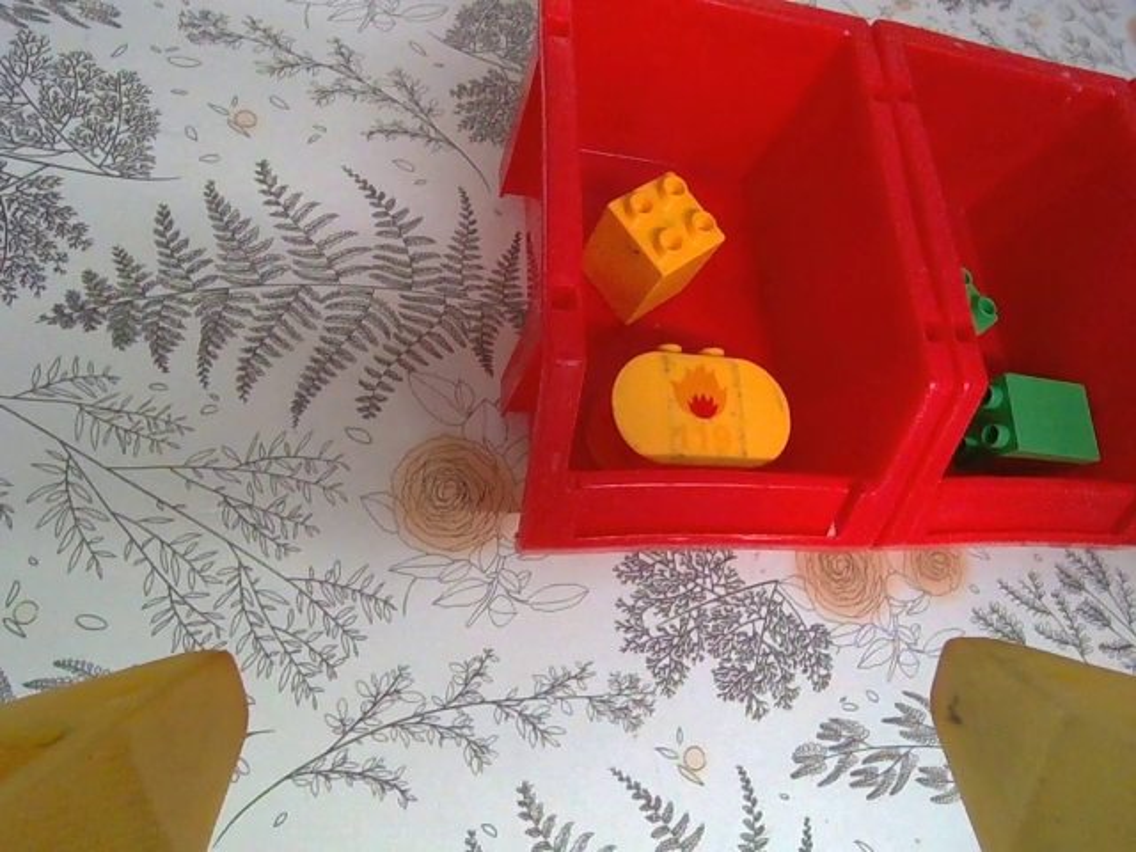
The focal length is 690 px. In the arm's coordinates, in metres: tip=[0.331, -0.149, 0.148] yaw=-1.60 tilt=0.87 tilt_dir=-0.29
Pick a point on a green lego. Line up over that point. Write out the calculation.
Green lego: at (1032, 418)
Going straight down, the gripper lands at: (462, 691)
Offset right in the image ≈ 0.206 m
Offset up in the image ≈ 0.094 m
Image right, in the arm's axes = (cos(yaw), sin(yaw)) = (cos(-1.60), sin(-1.60)) = (-0.029, -1.000)
Image up, in the arm's axes = (-sin(yaw), cos(yaw)) = (1.000, -0.029)
Move = offset right * image right + offset up * image up = 0.206 * (-0.029, -1.000) + 0.094 * (1.000, -0.029) = (0.088, -0.209) m
Goal = tip + move = (0.331, -0.149) + (0.088, -0.209) = (0.419, -0.358) m
Length of the move = sqrt(0.088^2 + (-0.209)^2) = 0.227 m
Lined up to begin with (within 0.02 m)? 0.227 >= 0.02, so no
